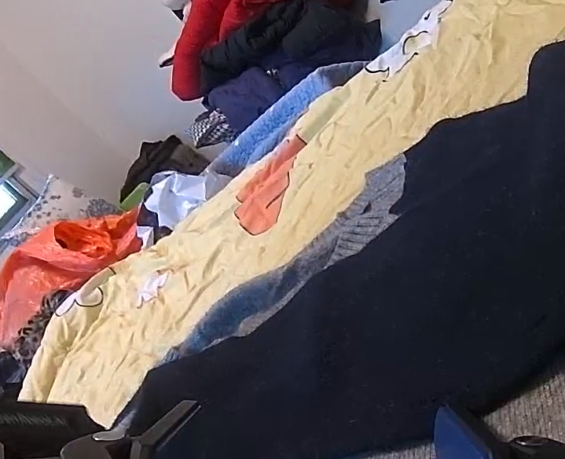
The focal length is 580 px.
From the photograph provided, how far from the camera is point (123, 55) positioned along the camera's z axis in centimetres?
262.4

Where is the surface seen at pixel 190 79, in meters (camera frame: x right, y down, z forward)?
(-0.307, -0.498, 1.889)

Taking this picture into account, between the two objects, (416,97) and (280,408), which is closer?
(280,408)

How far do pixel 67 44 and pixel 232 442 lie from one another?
9.297 feet

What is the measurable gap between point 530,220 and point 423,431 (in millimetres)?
72

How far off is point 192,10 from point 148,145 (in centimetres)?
129.6

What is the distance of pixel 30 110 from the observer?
275.3cm

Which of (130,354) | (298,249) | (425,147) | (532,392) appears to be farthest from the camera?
(130,354)

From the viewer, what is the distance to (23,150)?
2648 millimetres

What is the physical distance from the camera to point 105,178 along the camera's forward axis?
9.427 feet

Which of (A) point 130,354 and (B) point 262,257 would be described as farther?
(A) point 130,354

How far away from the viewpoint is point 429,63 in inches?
16.16

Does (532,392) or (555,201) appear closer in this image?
(532,392)

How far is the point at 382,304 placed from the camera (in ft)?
0.689

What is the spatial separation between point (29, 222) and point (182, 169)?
775mm

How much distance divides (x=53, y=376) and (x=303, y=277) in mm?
522

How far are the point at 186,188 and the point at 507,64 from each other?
62.8 centimetres

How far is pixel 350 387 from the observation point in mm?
195

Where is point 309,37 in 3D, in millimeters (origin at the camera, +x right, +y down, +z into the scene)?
(67, -528, 1548)

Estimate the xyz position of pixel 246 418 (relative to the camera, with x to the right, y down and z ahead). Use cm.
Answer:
(-1.5, 7.7, 23.0)

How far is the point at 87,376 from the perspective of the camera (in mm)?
606

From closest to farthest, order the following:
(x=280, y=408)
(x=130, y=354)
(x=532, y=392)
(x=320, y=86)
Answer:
1. (x=532, y=392)
2. (x=280, y=408)
3. (x=130, y=354)
4. (x=320, y=86)

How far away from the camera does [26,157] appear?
8.659 ft
